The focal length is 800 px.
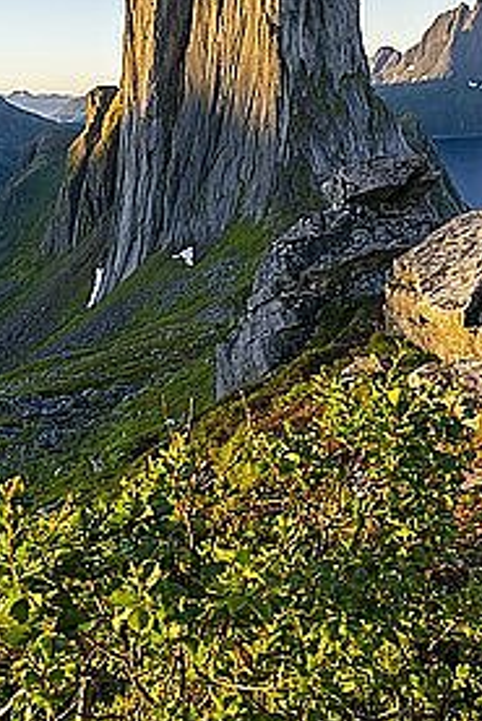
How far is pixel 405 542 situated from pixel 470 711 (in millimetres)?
2439

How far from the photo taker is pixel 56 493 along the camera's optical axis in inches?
1240

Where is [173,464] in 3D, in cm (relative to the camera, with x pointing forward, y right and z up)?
(725, -62, -97)

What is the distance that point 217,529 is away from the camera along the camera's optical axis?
25.6 feet

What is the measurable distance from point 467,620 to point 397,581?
1287mm

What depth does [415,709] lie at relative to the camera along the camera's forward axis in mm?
9374

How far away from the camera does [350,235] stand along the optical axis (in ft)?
121

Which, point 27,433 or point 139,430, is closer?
point 139,430

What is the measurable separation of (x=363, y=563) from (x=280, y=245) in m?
31.2

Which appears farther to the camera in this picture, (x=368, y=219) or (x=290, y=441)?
(x=368, y=219)

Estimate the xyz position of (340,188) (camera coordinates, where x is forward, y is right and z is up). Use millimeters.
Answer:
(40492, 4942, 8394)

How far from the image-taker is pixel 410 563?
7.85 metres

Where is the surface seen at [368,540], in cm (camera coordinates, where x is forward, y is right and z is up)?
(811, 133, -188)

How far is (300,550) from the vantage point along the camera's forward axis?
756 centimetres

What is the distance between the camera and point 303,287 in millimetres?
35111

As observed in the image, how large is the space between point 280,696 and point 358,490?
239cm

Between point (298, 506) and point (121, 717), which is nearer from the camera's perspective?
point (121, 717)

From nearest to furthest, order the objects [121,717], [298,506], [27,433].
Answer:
[121,717]
[298,506]
[27,433]

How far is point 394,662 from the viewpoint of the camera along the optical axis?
8105 millimetres

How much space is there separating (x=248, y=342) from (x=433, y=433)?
26.4 meters

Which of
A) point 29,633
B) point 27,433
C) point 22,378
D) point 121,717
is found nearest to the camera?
point 29,633

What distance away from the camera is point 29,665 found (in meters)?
6.27

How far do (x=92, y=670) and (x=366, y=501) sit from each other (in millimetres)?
3196
